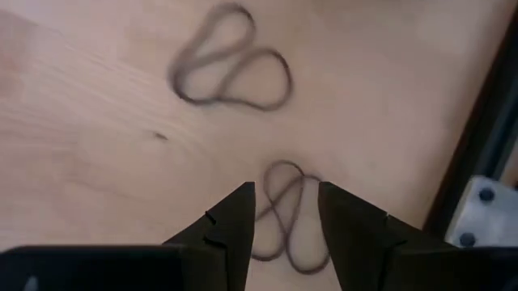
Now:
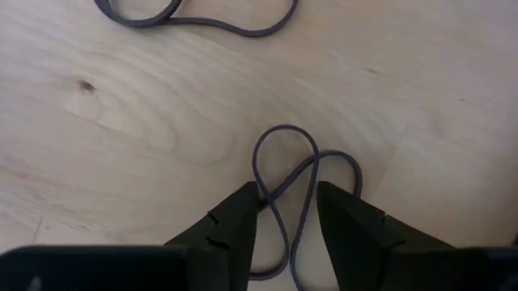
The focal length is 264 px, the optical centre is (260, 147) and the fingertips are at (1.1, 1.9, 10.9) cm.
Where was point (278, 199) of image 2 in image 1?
[278, 205]
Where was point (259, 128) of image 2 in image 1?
[268, 163]
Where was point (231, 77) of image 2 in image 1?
[252, 133]
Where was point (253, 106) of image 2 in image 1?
[263, 150]
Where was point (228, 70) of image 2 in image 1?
[250, 129]
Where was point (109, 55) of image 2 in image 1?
[177, 118]
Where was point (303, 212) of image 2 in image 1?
[293, 213]
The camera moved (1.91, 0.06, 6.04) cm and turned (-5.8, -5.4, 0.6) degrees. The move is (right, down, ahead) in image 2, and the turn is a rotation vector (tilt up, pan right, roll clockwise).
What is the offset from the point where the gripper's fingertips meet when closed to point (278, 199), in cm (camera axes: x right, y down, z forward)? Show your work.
In image 1: (278, 205)
Lens distortion: small
Without the rotation = (278, 205) rotated by (5.8, 5.4, -0.6) degrees = (303, 178)
Shift in x = 303 - 278 = 25 px
Pixels from centre = 303 - 260 = 43 px
Depth = (focal length * move right - pixels from centre * move ahead) / shift = (264 * 1.91 - 43 * 6.04) / 25 = (504.24 - 259.72) / 25 = 244.52 / 25 = 9.8 cm
Right of the camera = (x - centre x) * depth / focal length = (278 - 260) * 9.8 / 264 = 0.7 cm
Down from the camera = (y - centre y) * depth / focal length = (199 - 147) * 9.8 / 264 = 1.9 cm
From the fingertips = (right, down, depth) - fingertips = (0.7, 1.9, 9.8) - (1.1, 1.9, 10.9) = (-0.4, 0.0, -1.1) cm
Between the fingers? yes
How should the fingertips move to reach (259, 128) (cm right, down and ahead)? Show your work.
In image 1: (268, 163)
Lens distortion: small
Without the rotation = (268, 163) rotated by (5.8, 5.4, -0.6) degrees = (293, 136)
Shift in x = 293 - 259 = 34 px
Pixels from centre = 293 - 260 = 33 px
Depth = (focal length * move right - pixels from centre * move ahead) / shift = (264 * 1.91 - 33 * 6.04) / 34 = (504.24 - 199.32) / 34 = 304.92 / 34 = 9.0 cm
Right of the camera = (x - centre x) * depth / focal length = (259 - 260) * 9.0 / 264 = 0.0 cm
Down from the camera = (y - centre y) * depth / focal length = (128 - 147) * 9.0 / 264 = -0.6 cm
From the fingertips = (right, down, depth) - fingertips = (0.0, -0.6, 9.0) - (1.1, 1.9, 10.9) = (-1.1, -2.5, -1.9) cm
Between the fingers? no
